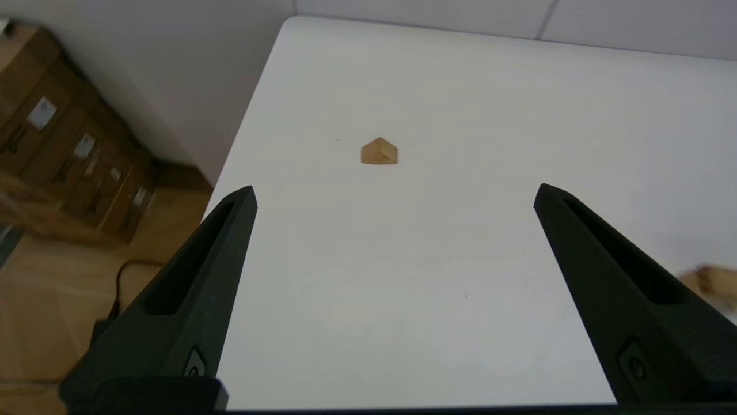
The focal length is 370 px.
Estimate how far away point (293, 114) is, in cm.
52.3
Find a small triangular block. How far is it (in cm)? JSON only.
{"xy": [380, 150], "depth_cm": 47.3}
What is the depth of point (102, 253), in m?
1.20
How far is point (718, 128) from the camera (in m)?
0.51
